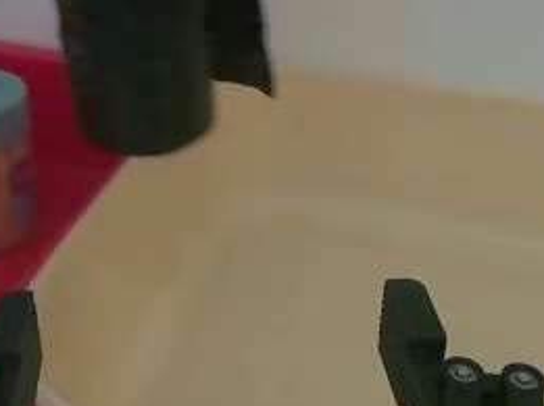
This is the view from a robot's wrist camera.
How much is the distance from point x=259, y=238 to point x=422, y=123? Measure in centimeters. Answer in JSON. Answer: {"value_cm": 10.1}
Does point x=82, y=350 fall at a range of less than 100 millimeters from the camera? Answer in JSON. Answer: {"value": false}
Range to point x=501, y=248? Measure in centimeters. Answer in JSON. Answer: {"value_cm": 43.5}
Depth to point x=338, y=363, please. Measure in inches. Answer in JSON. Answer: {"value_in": 14.4}
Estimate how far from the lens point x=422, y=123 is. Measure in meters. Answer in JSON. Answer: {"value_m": 0.423}
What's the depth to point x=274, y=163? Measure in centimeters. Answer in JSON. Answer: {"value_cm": 44.9}
